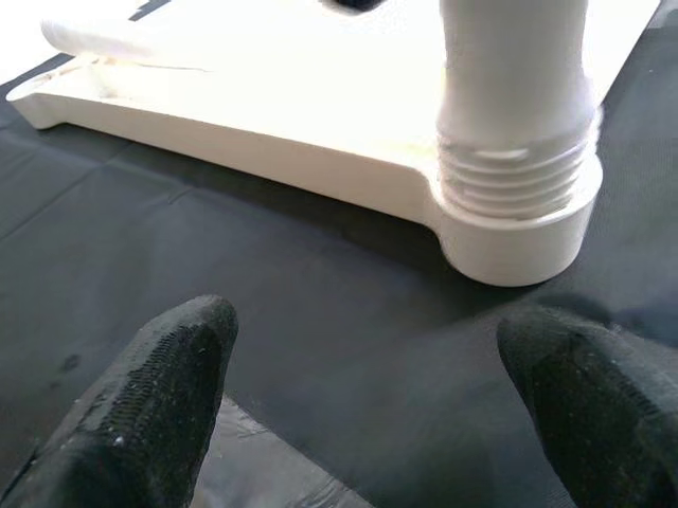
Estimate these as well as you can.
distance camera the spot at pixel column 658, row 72 203 mm
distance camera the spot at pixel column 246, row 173 237 mm
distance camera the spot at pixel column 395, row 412 125 mm
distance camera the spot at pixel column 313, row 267 174 mm
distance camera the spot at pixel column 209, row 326 84 mm
